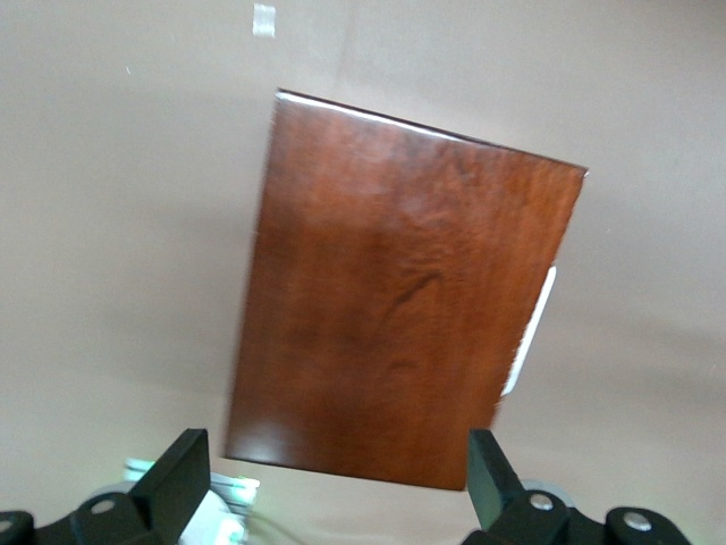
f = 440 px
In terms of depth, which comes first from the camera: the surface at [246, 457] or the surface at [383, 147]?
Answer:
the surface at [383, 147]
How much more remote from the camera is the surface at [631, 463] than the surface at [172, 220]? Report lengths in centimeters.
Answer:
16.8 cm
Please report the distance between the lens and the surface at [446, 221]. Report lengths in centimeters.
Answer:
36.5 cm
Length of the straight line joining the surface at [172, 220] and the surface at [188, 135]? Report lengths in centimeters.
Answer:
10.8 cm
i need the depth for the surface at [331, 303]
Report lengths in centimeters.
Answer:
38.3 cm
